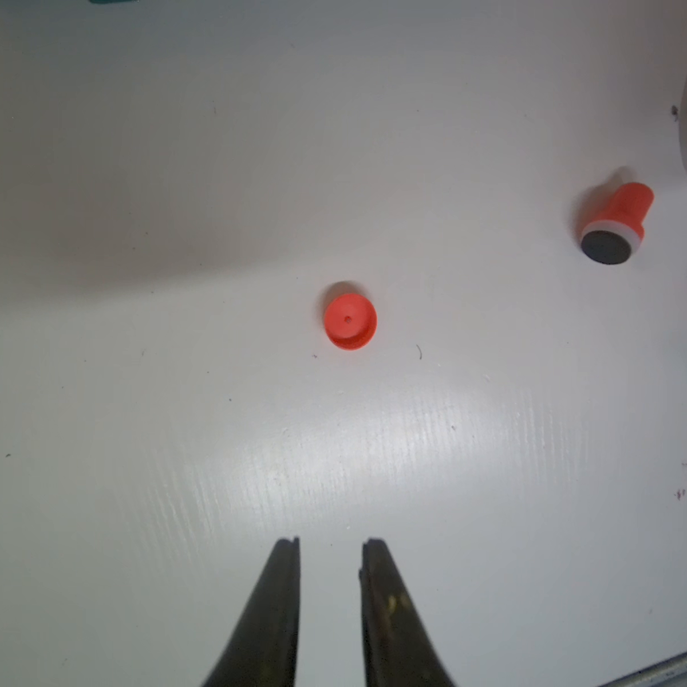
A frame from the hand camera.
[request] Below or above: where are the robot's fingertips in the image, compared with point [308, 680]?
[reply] above
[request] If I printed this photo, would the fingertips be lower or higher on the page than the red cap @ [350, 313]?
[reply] lower
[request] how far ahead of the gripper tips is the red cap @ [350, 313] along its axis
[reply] 11.5 centimetres
